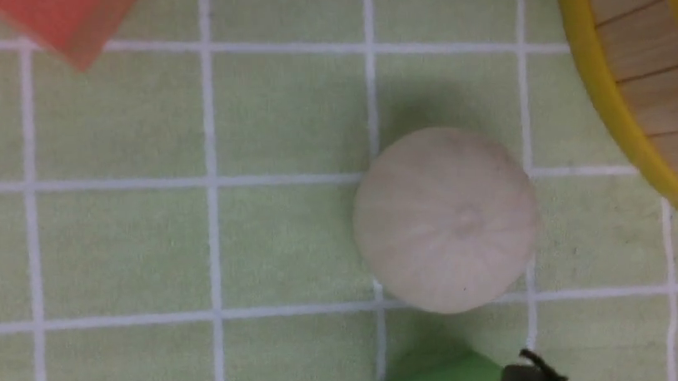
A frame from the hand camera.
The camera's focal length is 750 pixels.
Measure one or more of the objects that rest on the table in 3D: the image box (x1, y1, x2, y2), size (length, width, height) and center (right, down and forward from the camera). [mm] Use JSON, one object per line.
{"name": "white round object", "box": [353, 127, 539, 314], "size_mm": [48, 45, 36], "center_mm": [27, 8, 209]}

